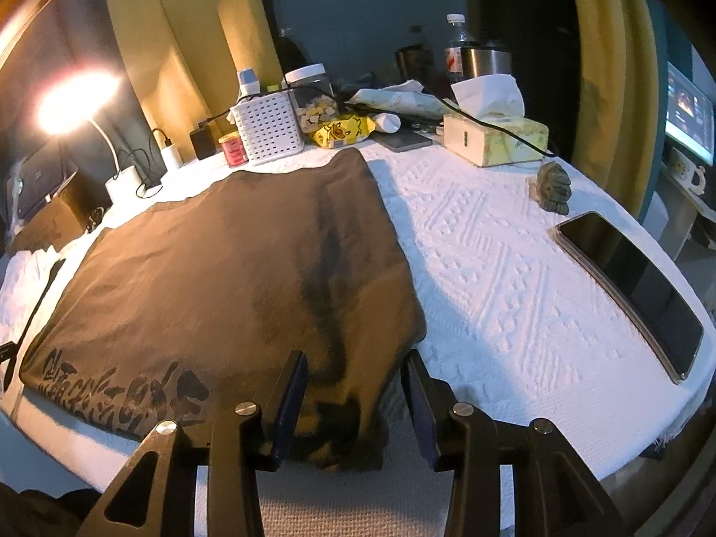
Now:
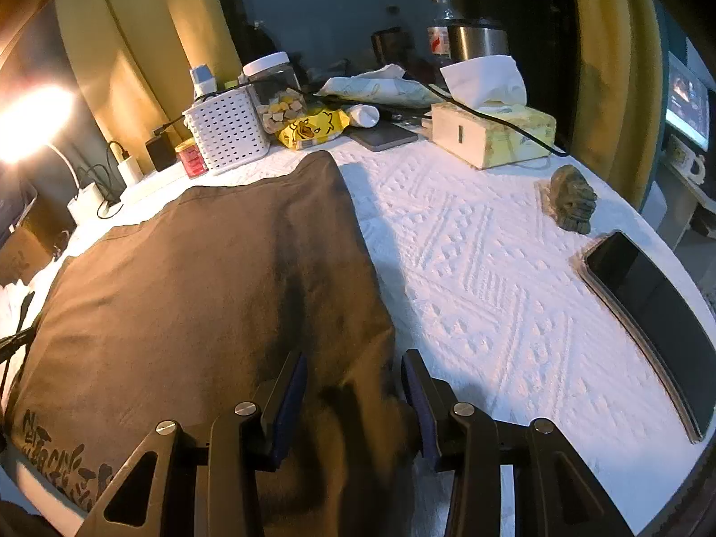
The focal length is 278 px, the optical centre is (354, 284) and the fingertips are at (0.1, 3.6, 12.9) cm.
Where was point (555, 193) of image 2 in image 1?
[540, 184]
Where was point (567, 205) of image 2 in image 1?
[546, 190]
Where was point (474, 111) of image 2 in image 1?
[476, 120]
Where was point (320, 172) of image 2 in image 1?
[351, 163]
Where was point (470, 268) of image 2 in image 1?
[465, 230]
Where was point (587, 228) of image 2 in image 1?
[565, 209]
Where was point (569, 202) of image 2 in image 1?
[548, 187]
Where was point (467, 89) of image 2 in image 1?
[473, 101]
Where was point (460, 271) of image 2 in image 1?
[457, 231]
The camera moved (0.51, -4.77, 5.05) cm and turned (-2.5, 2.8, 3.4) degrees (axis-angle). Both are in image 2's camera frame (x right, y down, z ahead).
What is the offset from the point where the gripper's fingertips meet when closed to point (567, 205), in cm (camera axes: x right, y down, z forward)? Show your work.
Same point in image 1: (546, 190)
Lens distortion: large, but it mostly cancels out here
Corrected for the turn = (546, 190) rotated by (2.5, -2.8, -3.4) degrees = (523, 169)
Disparity in x = 523 - 567 = -44 px
Pixels from centre = 523 - 354 = 169 px
Depth = (focal length * move right - pixels from centre * move ahead) / disparity = (278 * 0.51 - 169 * 5.05) / (-44) = (141.78 - 853.45) / (-44) = -711.67 / (-44) = 16.2 cm
Right of the camera ≈ 16.4 cm
Down from the camera ≈ -6.1 cm
From the fingertips = (right, down, depth) - fingertips = (16.4, -6.1, 16.2) - (0.1, 3.6, 12.9) = (16.3, -9.7, 3.3) cm
Would the fingertips close on that exact spot? no
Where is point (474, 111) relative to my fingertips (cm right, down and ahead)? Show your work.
Same point in image 1: (476, 120)
Lens distortion: too large to triangulate
Depth by eye ≈ 21.0 cm
Right of the camera ≈ 11.4 cm
Down from the camera ≈ -16.5 cm
From the fingertips = (right, down, depth) - fingertips = (11.4, -16.5, 21.0) - (0.1, 3.6, 12.9) = (11.3, -20.1, 8.1) cm
Would the fingertips close on that exact spot? no
